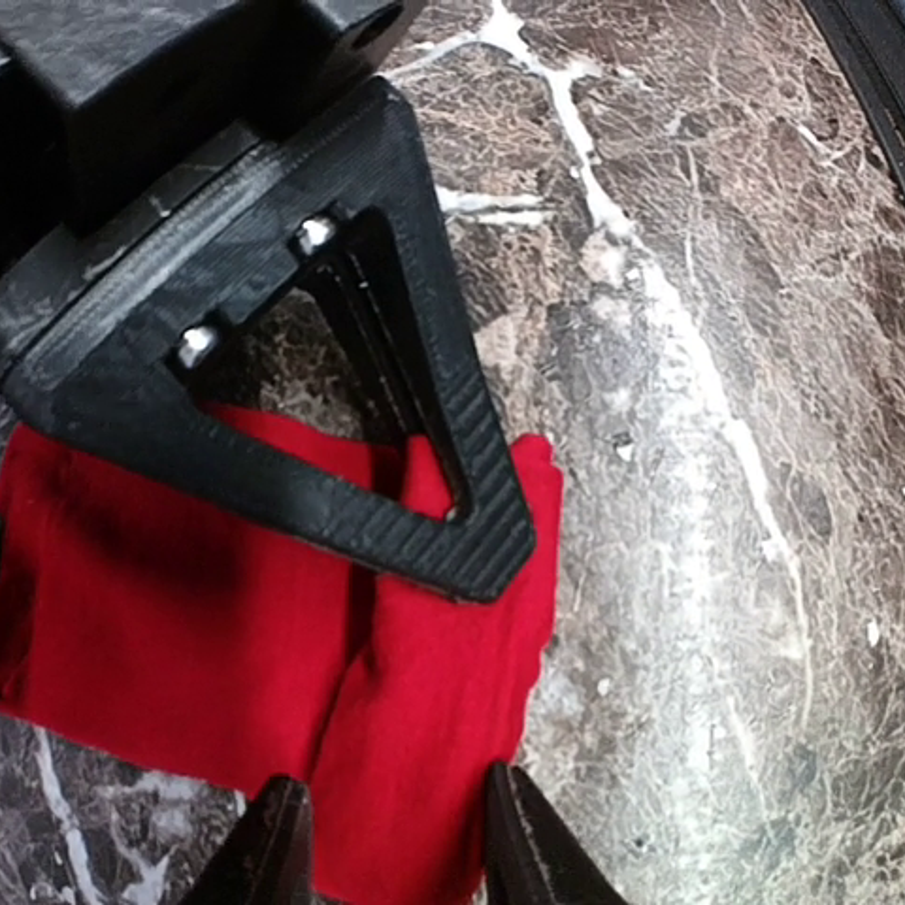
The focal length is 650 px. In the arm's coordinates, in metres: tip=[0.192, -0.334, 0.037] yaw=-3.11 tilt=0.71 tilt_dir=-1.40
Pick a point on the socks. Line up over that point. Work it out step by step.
Socks: at (172, 641)
Spot straight below the gripper: (401, 781)
Error right in the image ≈ -0.047 m
Error up in the image ≈ 0.024 m
Image right, in the arm's axes = (cos(yaw), sin(yaw)) = (cos(-3.11), sin(-3.11)) = (-1.000, -0.032)
Image up, in the arm's axes = (-sin(yaw), cos(yaw)) = (0.032, -1.000)
Move = error right × image right + error up × image up = -0.047 × (-1.000, -0.032) + 0.024 × (0.032, -1.000) = (0.048, -0.022) m
Target = tip + move = (0.192, -0.334) + (0.048, -0.022) = (0.240, -0.356) m
Distance to move = √(0.048² + (-0.022)²) = 0.053 m
Already lined up (within 0.02 m)? 0.053 ≥ 0.02, so no
